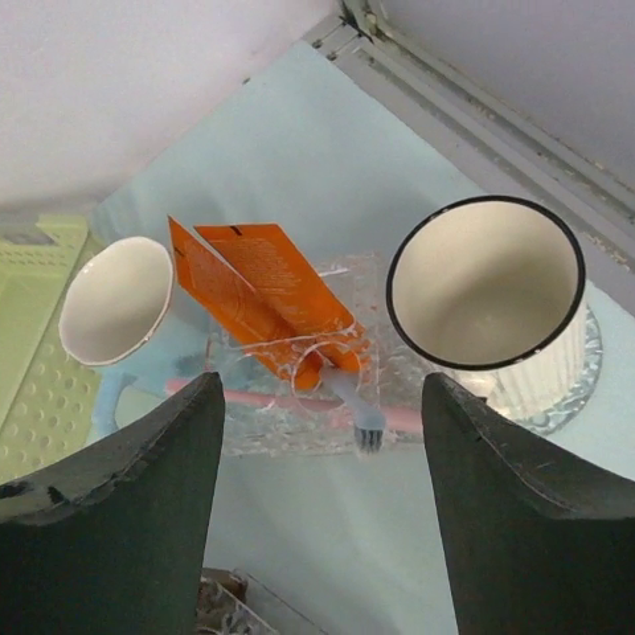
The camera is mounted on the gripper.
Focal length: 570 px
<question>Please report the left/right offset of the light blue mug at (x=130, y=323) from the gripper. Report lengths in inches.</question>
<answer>Left by 4.7 in.</answer>
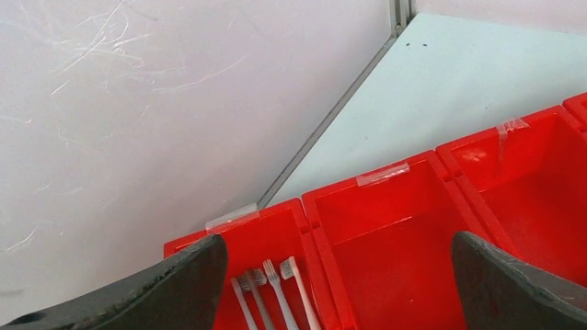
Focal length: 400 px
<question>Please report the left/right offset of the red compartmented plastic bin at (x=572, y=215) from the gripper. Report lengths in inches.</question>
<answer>Right by 8.3 in.</answer>
